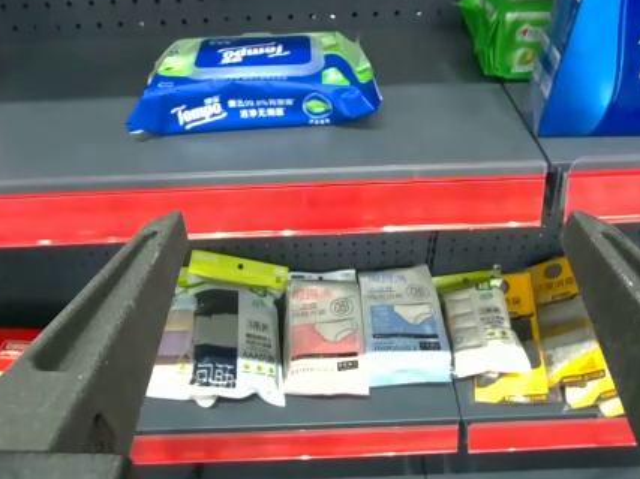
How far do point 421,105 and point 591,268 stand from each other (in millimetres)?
347

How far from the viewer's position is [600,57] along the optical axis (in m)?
0.336

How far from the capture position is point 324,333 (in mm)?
725

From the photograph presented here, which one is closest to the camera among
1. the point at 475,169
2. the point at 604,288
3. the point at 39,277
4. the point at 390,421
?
the point at 604,288

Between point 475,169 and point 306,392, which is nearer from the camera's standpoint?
point 475,169

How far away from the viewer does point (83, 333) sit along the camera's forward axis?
0.290ft

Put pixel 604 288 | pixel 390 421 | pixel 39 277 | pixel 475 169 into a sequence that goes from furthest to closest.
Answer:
pixel 39 277 > pixel 390 421 > pixel 475 169 > pixel 604 288

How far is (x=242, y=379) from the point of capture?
67.4cm

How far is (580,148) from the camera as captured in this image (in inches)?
14.53

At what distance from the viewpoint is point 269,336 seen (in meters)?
0.742

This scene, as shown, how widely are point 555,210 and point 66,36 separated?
567 mm

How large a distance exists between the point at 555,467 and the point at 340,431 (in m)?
0.547

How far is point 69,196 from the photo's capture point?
1.183 ft

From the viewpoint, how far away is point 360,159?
0.365m

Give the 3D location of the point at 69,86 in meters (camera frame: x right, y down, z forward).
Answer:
(-0.248, -0.152, 0.497)

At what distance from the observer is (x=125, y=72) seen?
51.7cm

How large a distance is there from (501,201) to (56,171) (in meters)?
0.331

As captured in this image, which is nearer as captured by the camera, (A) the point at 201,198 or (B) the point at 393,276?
(A) the point at 201,198

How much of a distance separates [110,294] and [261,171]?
0.871 ft

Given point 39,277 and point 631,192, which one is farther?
point 39,277

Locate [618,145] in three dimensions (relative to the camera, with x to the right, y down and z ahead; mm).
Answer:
(228, -72, 373)

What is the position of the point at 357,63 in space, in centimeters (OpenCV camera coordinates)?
(3.2, -15.1, 42.6)

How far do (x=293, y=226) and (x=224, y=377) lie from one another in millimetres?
379
